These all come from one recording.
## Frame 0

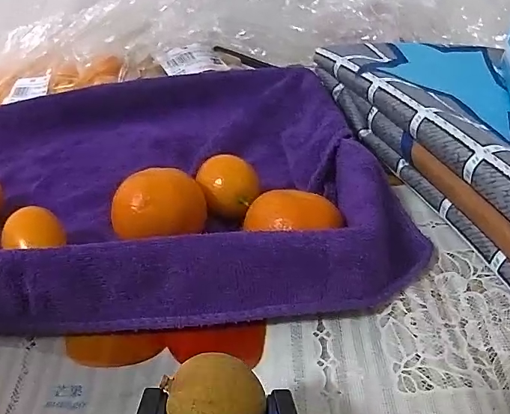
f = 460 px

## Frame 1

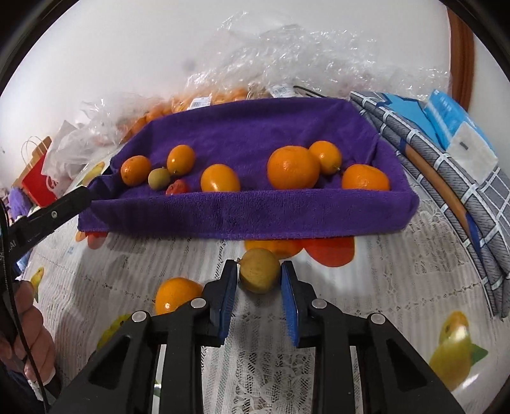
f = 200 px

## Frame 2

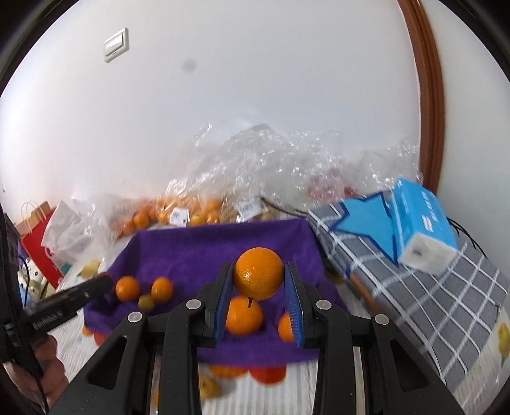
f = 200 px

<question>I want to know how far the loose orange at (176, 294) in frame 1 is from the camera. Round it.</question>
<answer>0.10m or so.</answer>
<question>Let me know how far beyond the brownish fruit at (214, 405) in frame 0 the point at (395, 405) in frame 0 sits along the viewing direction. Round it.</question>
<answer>0.04m more distance.</answer>
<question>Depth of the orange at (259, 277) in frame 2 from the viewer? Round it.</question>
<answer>0.10m, roughly.</answer>
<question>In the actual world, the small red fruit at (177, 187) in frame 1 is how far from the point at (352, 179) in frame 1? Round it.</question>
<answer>approx 0.14m</answer>
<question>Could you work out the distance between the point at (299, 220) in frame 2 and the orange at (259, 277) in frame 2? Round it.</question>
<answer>Approximately 0.21m.</answer>
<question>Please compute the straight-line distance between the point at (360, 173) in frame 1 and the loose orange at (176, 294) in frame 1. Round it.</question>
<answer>Around 0.15m, point to point.</answer>
